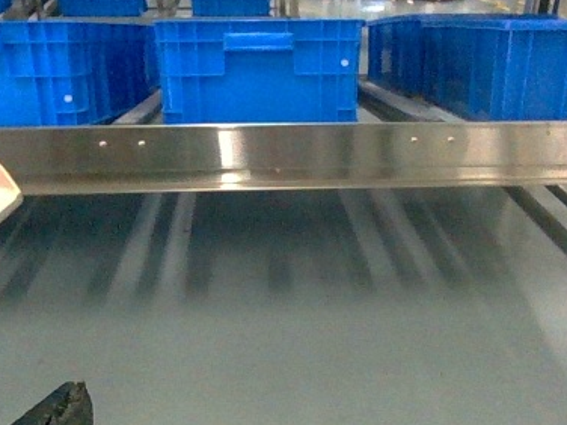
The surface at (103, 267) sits 1.295 m from the camera.
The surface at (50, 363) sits 0.997 m from the camera.
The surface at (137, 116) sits 1.012 m from the camera.
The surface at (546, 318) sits 1.109 m from the camera.
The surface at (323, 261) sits 1.307 m from the camera.
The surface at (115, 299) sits 1.179 m from the camera.
